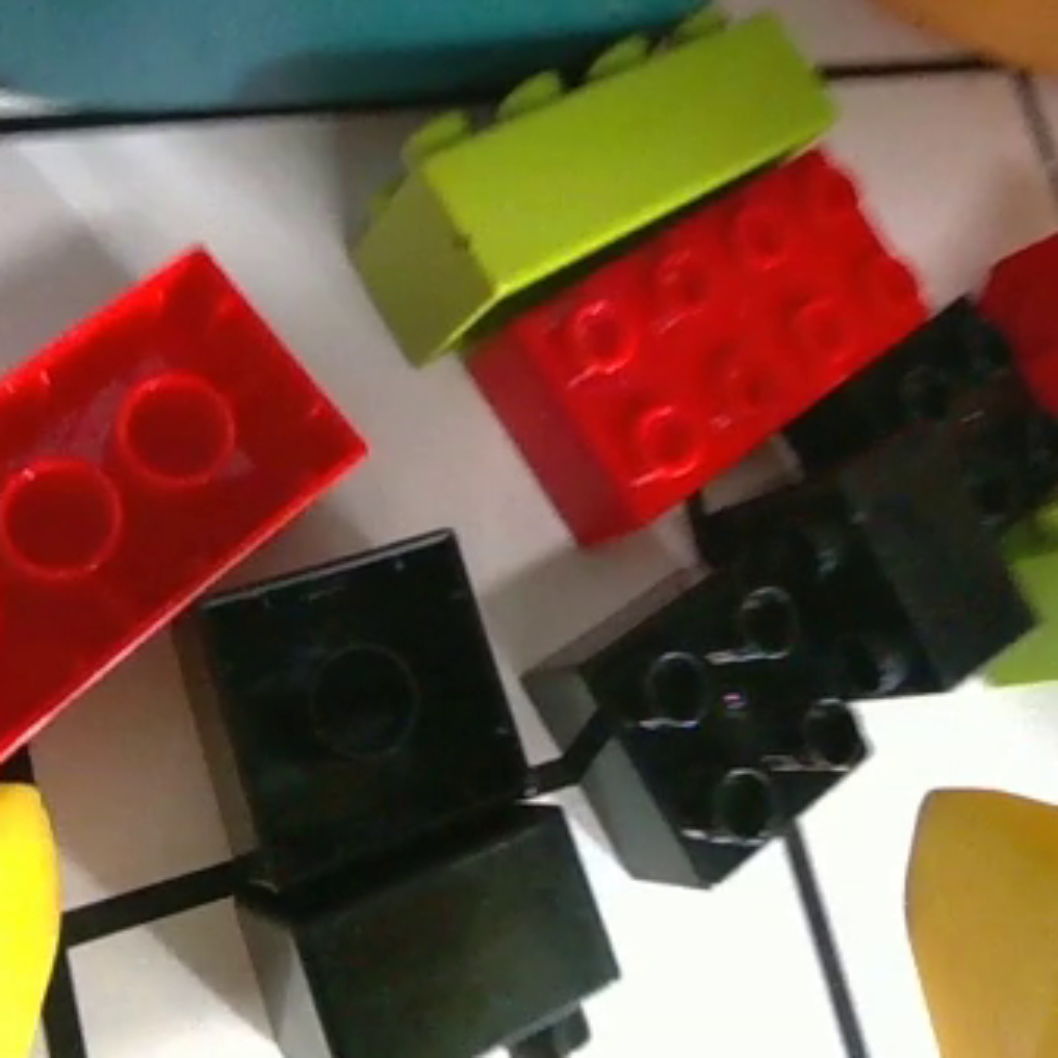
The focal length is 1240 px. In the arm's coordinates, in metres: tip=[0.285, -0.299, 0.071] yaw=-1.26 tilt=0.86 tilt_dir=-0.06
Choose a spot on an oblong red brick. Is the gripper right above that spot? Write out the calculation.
Oblong red brick: at (29, 519)
Spot straight below the gripper: (323, 838)
Offset right in the image ≈ -0.033 m
Offset up in the image ≈ 0.032 m
Image right, in the arm's axes = (cos(yaw), sin(yaw)) = (cos(-1.26), sin(-1.26)) = (0.306, -0.952)
Image up, in the arm's axes = (-sin(yaw), cos(yaw)) = (0.952, 0.306)
Move = offset right × image right + offset up × image up = -0.033 × (0.306, -0.952) + 0.032 × (0.952, 0.306) = (0.020, 0.041) m
New position = tip + move = (0.285, -0.299) + (0.020, 0.041) = (0.305, -0.258) m
Length of the move = √(0.020² + 0.041²) = 0.046 m
Lined up (within 0.02 m)? 0.046 ≥ 0.02, so no
